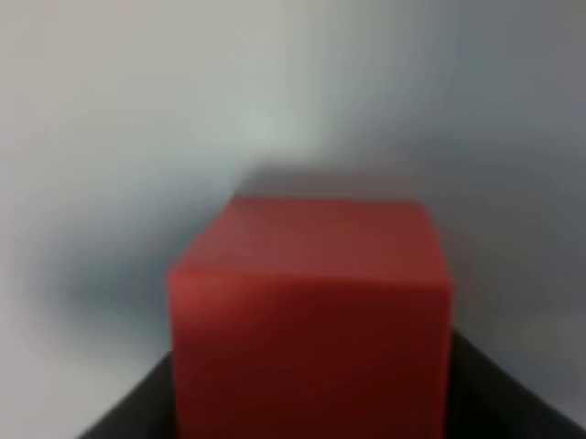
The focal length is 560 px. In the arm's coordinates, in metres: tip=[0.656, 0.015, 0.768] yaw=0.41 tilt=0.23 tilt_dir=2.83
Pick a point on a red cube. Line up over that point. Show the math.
Red cube: pixel (311, 311)
Going straight down, the gripper lands at: (313, 333)
Offset right in the image ≈ 0.005 m
Offset up in the image ≈ 0.026 m
Image right, in the arm's axes = (cos(yaw), sin(yaw)) = (cos(0.41), sin(0.41)) = (0.917, 0.399)
Image up, in the arm's axes = (-sin(yaw), cos(yaw)) = (-0.399, 0.917)
Move = offset right * image right + offset up * image up = 0.005 * (0.917, 0.399) + 0.026 * (-0.399, 0.917) = (-0.006, 0.026) m
New position = tip + move = (0.656, 0.015) + (-0.006, 0.026) = (0.650, 0.041) m
Length of the move = sqrt((-0.006)^2 + 0.026^2) = 0.027 m
Lined up already (within 0.02 m)? 0.027 >= 0.02, so no
